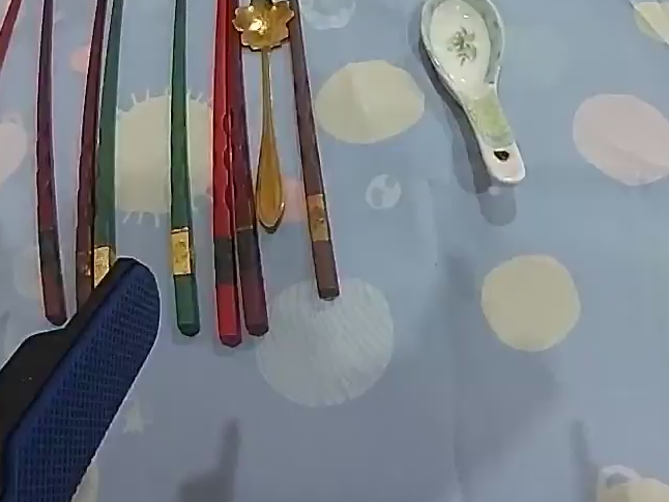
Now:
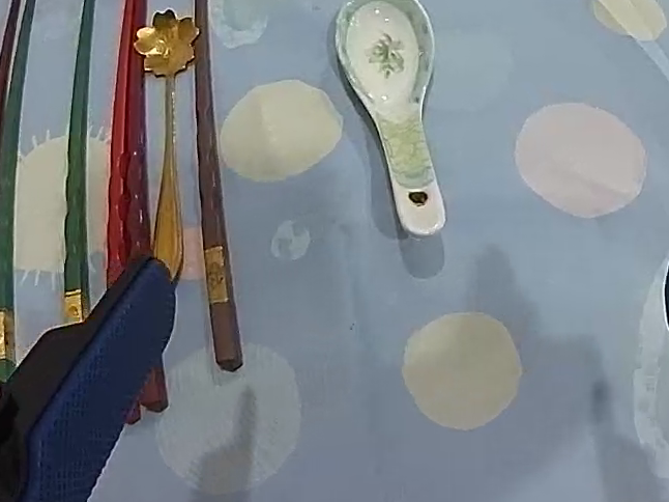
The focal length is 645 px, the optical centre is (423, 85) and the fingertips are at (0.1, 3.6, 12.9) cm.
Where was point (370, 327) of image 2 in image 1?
[452, 264]
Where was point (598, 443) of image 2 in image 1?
[643, 366]
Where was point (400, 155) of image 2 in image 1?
[483, 122]
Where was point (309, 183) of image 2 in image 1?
[397, 145]
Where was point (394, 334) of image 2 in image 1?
[473, 271]
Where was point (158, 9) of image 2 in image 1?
out of view
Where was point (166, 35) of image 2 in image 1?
[263, 15]
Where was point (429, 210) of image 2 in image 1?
[511, 165]
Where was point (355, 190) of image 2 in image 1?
[438, 152]
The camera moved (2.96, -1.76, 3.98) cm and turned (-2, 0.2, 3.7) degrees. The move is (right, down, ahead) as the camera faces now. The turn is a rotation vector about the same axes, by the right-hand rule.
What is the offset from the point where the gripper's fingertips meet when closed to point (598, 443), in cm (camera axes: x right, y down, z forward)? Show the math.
Same point in image 1: (643, 366)
Lens distortion: too large to triangulate
Estimated depth ≈ 15.6 cm
Right of the camera ≈ 4.9 cm
Down from the camera ≈ 10.0 cm
Offset = (right, down, depth) − fingertips = (4.9, 10.0, 15.6) − (0.1, 3.6, 12.9) = (4.8, 6.4, 2.7) cm
Between the fingers? no
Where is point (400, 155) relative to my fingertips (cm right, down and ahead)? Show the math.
Same point in image 1: (483, 122)
Lens distortion: small
Without the rotation = (483, 122) rotated by (2, -0.2, -3.7) degrees = (482, 96)
Disparity in x = 482 − 400 = 82 px
Pixels from centre = 482 − 423 = 59 px
Depth = (focal length × move right − pixels from centre × move ahead) / disparity = (645 × 2.96 − 59 × 3.98) / 82 = (1909.2 − 234.82) / 82 = 1674.38 / 82 = 20.4 cm
Right of the camera = (x − centre x) × depth / focal length = (400 − 423) × 20.4 / 645 = -0.7 cm
Down from the camera = (y − centre y) × depth / focal length = (155 − 85) × 20.4 / 645 = 2.2 cm
Offset = (right, down, depth) − fingertips = (-0.7, 2.2, 20.4) − (0.1, 3.6, 12.9) = (-0.8, -1.4, 7.5) cm
Between the fingers? no
